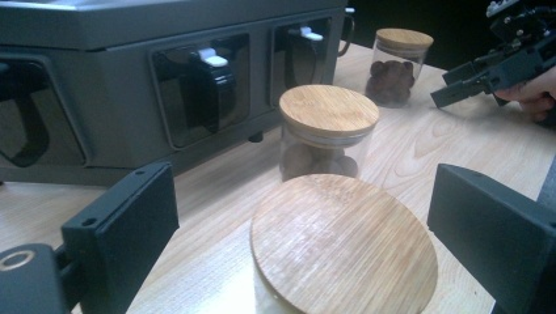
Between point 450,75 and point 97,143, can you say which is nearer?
point 97,143

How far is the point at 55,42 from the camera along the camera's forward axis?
0.460 feet

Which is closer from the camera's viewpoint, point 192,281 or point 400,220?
point 400,220

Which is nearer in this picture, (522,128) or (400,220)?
(400,220)

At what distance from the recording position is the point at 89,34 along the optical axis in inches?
5.45

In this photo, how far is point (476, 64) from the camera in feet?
1.17

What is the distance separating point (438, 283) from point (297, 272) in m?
0.12

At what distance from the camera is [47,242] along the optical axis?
16.5cm

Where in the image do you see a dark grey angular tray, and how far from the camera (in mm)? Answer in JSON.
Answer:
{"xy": [99, 79], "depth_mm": 149}

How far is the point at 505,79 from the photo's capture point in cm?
28.0

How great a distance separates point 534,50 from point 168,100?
1.092 feet

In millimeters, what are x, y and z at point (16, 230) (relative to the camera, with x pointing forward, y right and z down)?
(171, -158, 44)

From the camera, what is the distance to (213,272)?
0.16 meters

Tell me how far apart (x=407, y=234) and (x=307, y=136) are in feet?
0.23

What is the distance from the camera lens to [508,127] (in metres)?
0.31

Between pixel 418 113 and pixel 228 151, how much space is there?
0.22 meters

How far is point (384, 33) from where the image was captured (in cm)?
32.2

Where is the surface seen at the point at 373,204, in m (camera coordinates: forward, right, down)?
(0.094, 0.031, 0.016)
